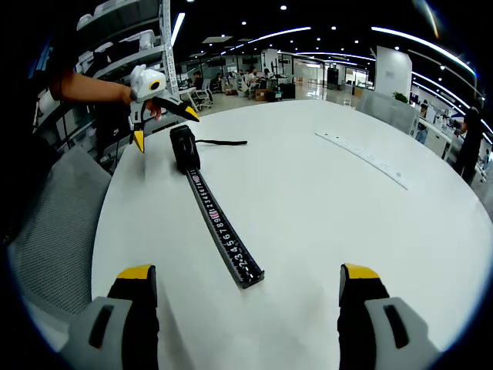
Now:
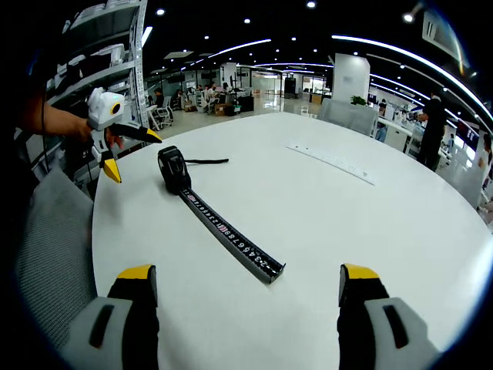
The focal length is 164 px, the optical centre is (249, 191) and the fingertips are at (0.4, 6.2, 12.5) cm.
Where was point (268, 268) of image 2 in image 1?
[246, 270]
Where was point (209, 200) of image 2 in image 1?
[215, 182]
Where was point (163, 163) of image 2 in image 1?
[173, 142]
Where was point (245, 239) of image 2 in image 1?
[232, 231]
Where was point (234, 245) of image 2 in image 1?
[218, 236]
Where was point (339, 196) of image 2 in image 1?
[364, 196]
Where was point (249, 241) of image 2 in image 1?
[236, 234]
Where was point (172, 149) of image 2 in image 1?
[183, 128]
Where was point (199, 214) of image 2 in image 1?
[197, 197]
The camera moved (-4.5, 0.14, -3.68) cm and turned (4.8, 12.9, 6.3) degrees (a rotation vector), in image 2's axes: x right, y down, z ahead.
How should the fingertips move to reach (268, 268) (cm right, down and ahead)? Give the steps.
In image 1: (246, 270)
Lens distortion: small
With the camera's turn undone = (246, 270) rotated by (-4.8, -12.9, -6.3) degrees = (218, 292)
Parallax in x = 218 - 268 = -50 px
Pixels from centre = 218 - 249 = -31 px
Depth = (focal length * move right - pixels from centre * move ahead) / parallax = (164 * (-4.5) - (-31) * (-3.68)) / (-50) = (-738 - 114.08) / (-50) = -852.08 / (-50) = 17.0 cm
Right of the camera ~ 2.1 cm
Down from the camera ~ 8.8 cm
Offset = (right, down, depth) - fingertips = (2.1, 8.8, 17.0) - (0.4, 6.2, 12.5) = (1.7, 2.6, 4.5) cm
If I closed now, would that point be between the fingertips? no
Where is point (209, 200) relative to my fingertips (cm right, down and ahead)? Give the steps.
In image 1: (215, 182)
Lens distortion: small
With the camera's turn undone = (215, 182) rotated by (-4.8, -12.9, -6.3) degrees = (174, 202)
Parallax in x = 174 - 209 = -35 px
Pixels from centre = 174 - 249 = -75 px
Depth = (focal length * move right - pixels from centre * move ahead) / parallax = (164 * (-4.5) - (-75) * (-3.68)) / (-35) = (-738 - 276) / (-35) = -1014 / (-35) = 29.0 cm
Right of the camera ~ -7.3 cm
Down from the camera ~ 1.5 cm
Offset = (right, down, depth) - fingertips = (-7.3, 1.5, 29.0) - (0.4, 6.2, 12.5) = (-7.7, -4.7, 16.5) cm
If I closed now, would that point be between the fingertips? no
